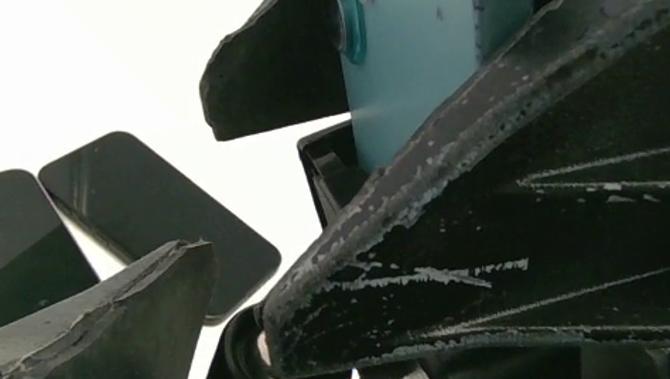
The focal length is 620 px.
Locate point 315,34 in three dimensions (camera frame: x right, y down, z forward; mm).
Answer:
(-4, -35, 138)

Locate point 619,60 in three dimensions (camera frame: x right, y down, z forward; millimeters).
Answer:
(31, -14, 65)

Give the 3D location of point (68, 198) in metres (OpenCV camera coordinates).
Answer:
(-0.159, 0.005, 0.375)

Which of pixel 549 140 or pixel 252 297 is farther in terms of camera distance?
pixel 252 297

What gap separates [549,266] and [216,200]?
1.145 ft

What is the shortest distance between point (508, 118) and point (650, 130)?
0.069 feet

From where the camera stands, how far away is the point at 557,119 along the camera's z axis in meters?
0.07

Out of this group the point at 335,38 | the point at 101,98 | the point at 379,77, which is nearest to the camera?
the point at 379,77

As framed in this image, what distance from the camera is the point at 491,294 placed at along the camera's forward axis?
0.254 ft

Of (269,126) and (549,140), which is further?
(269,126)

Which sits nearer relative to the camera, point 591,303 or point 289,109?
point 591,303

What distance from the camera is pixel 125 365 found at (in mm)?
106

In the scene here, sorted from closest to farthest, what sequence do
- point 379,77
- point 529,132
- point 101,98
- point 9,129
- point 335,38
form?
point 529,132 < point 379,77 < point 335,38 < point 9,129 < point 101,98

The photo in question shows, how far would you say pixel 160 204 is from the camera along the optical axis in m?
0.39

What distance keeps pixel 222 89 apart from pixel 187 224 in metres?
0.26

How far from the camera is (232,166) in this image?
0.44 m

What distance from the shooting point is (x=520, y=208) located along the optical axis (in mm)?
72

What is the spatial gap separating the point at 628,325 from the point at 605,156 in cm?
2.3

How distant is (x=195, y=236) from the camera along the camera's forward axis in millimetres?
384

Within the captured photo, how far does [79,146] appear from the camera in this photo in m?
0.41

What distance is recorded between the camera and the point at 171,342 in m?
0.13

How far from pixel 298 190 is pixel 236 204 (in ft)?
0.16

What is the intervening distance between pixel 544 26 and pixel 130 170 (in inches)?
14.74
